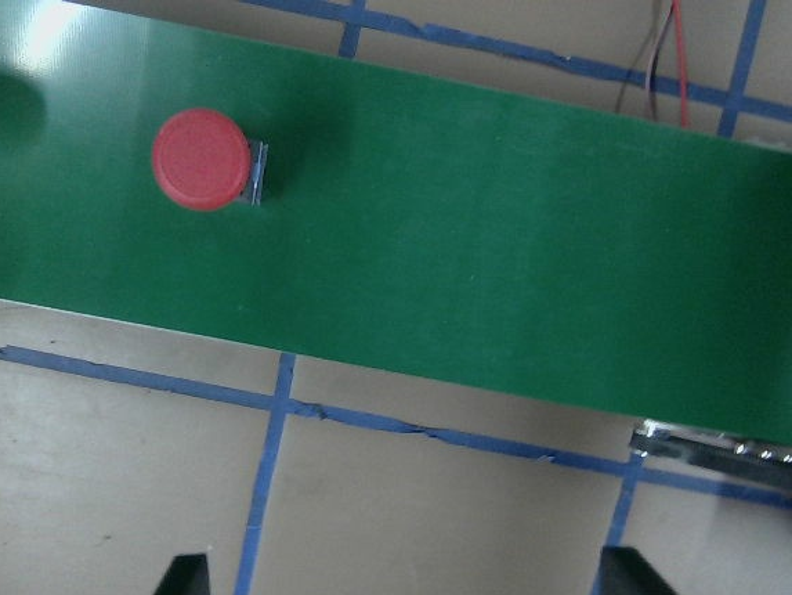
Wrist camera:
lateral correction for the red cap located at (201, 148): Left: 3 in
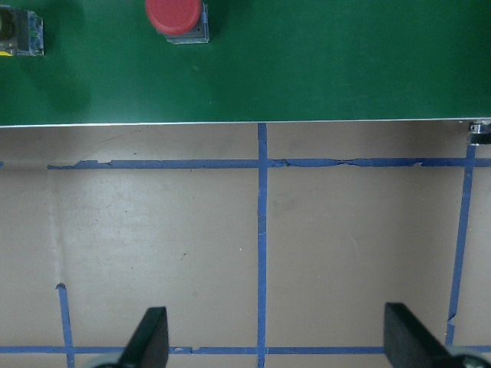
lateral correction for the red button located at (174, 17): Left: 3 in
